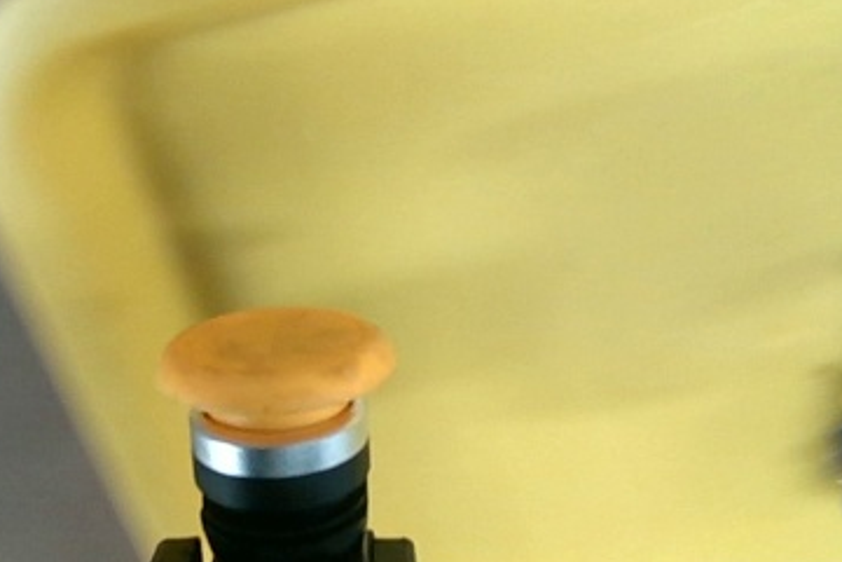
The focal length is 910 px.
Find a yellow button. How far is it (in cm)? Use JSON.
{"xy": [277, 366], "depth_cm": 13.2}
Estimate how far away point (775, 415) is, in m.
0.236
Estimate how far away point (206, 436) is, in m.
0.131
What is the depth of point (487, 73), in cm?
19.8
